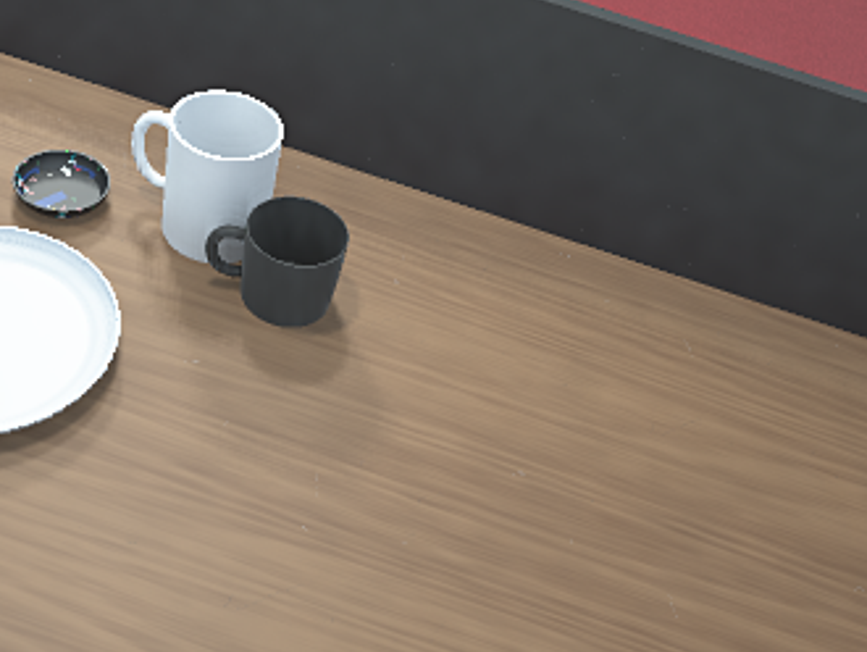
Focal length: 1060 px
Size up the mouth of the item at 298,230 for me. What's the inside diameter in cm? roughly 7.9 cm
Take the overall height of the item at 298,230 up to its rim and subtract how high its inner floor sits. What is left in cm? roughly 6.9 cm
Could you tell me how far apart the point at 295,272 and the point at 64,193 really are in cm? roughly 23.7 cm
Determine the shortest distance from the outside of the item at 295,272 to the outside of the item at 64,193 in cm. roughly 11.0 cm
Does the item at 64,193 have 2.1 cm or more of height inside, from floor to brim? no
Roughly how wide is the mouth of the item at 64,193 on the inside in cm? roughly 7.5 cm
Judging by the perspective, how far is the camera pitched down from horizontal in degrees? roughly 45°
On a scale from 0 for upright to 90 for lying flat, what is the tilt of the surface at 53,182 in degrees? roughly 89°
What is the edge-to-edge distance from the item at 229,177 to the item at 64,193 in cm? roughly 2.7 cm
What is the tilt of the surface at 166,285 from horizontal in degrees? roughly 0°
